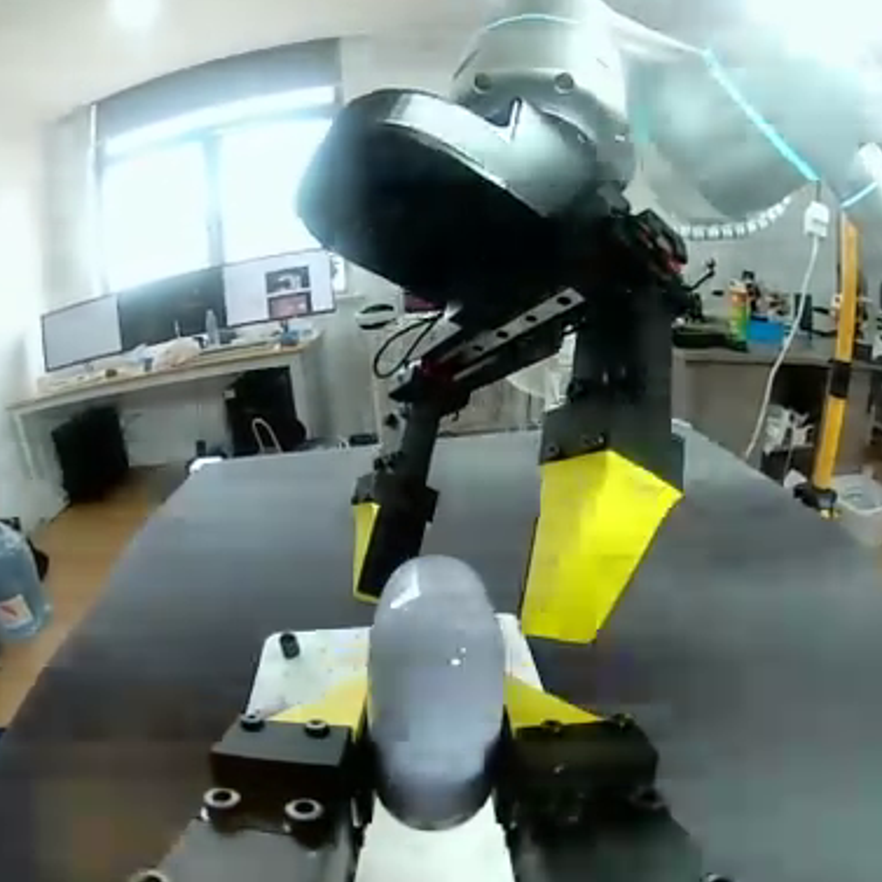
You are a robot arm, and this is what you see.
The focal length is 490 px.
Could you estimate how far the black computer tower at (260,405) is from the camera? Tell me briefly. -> Close to 216.0 cm.
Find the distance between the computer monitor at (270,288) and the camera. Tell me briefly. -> Its depth is about 217.3 cm.
